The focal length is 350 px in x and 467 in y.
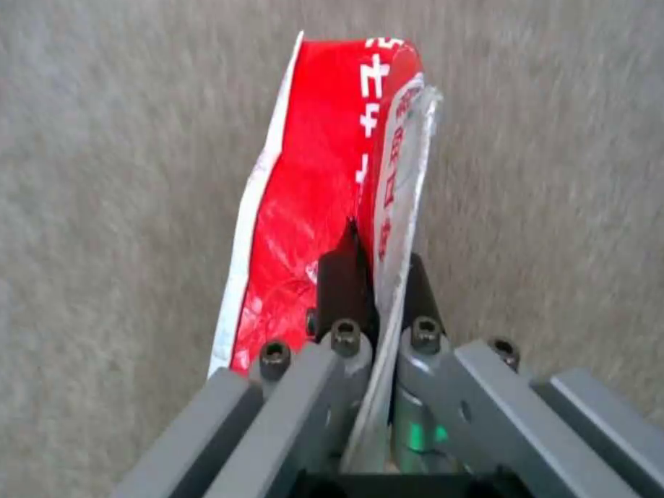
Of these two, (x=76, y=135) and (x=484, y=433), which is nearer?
(x=484, y=433)

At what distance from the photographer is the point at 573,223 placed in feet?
0.585

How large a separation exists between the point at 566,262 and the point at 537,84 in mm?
77

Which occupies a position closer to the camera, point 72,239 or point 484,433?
point 484,433

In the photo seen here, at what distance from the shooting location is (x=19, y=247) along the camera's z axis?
19.3 centimetres

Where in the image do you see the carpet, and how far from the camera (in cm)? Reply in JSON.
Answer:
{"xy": [92, 202], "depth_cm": 19.6}

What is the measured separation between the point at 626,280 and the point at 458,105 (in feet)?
0.347

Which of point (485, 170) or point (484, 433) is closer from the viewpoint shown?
point (484, 433)

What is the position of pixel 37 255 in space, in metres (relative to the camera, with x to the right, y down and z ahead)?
(-0.162, 0.003, 0.192)

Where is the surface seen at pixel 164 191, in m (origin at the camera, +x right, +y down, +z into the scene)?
(-0.093, -0.024, 0.195)

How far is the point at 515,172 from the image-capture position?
0.185 meters

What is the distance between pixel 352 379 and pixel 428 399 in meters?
0.020

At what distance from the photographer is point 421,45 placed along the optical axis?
0.203m

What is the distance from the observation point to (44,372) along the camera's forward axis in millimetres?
180

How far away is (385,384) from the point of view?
97 mm

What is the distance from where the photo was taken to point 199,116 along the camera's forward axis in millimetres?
203

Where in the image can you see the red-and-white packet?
[316,187]

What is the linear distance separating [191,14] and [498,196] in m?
0.199

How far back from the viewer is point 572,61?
196 mm
